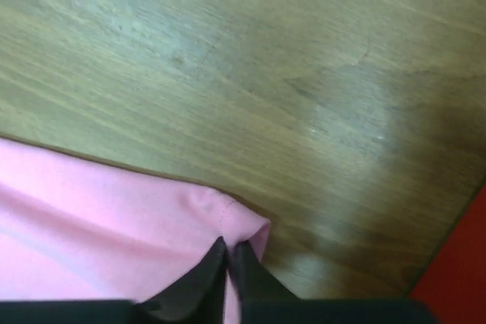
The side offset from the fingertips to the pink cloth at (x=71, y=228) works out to 8.0 cm left.
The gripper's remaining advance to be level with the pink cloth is 1.3 cm.
